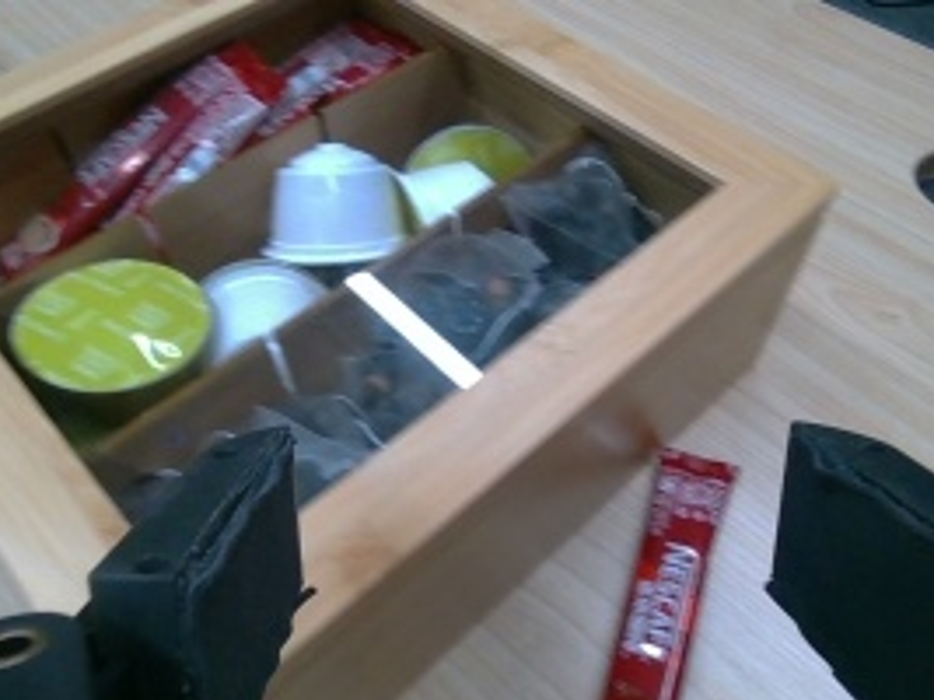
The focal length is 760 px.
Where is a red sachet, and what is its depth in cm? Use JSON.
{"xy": [694, 481], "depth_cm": 25.3}
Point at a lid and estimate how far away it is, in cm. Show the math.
Pixel: (113, 323)
Opposite edges: (12, 325), (208, 325)
Size in pixels = 208 − 12 = 196 px
Physical size ≈ 5.3 cm
Depth = focal length × physical size ÷ size in pixels = 760 × 5.3 ÷ 196 = 20.6 cm
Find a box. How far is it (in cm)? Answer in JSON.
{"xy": [432, 530], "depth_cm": 16.5}
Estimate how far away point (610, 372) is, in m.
0.19
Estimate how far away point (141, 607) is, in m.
0.07
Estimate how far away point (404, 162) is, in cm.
30.0
